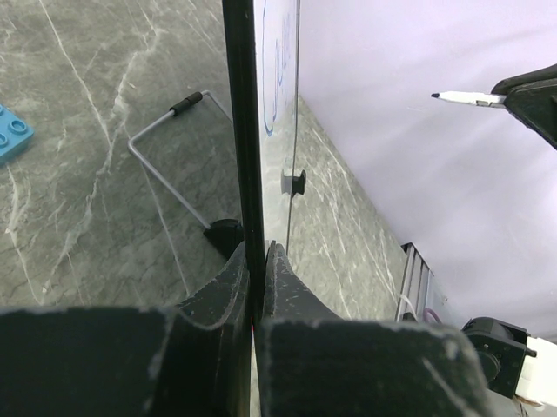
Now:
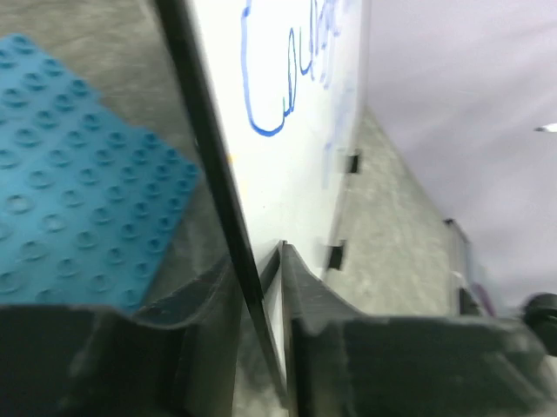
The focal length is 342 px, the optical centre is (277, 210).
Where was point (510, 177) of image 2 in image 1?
[465, 200]
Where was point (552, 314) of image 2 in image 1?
[486, 343]
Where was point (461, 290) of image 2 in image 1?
[407, 313]
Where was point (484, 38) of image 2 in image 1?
[427, 56]
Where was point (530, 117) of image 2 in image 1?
[479, 137]
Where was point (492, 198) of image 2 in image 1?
[449, 222]
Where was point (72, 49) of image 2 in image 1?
out of view
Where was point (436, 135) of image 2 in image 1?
[388, 154]
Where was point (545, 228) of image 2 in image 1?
[505, 255]
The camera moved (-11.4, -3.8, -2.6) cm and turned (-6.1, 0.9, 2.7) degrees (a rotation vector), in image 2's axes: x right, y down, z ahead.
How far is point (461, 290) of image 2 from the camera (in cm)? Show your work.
In image 1: (407, 313)
Lens distortion: small
Corrected for the turn = (407, 313) rotated by (6.1, -0.9, -2.7) degrees = (401, 268)
Disparity in x = 401 - 461 = -60 px
Pixels from centre = 401 - 277 = 124 px
Depth = (focal length × move right - pixels from centre × move ahead) / disparity = (342 × (-11.4) - 124 × (-2.6)) / (-60) = (-3898.8 - (-322.4)) / (-60) = -3576.4 / (-60) = 59.6 cm
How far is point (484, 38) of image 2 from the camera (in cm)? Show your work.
In image 1: (427, 56)
Lens distortion: small
Corrected for the turn = (427, 56) rotated by (6.1, -0.9, -2.7) degrees = (420, 4)
Disparity in x = 420 - 484 = -64 px
Pixels from centre = 420 - 277 = 143 px
Depth = (focal length × move right - pixels from centre × move ahead) / disparity = (342 × (-11.4) - 143 × (-2.6)) / (-64) = (-3898.8 - (-371.8)) / (-64) = -3527 / (-64) = 55.1 cm
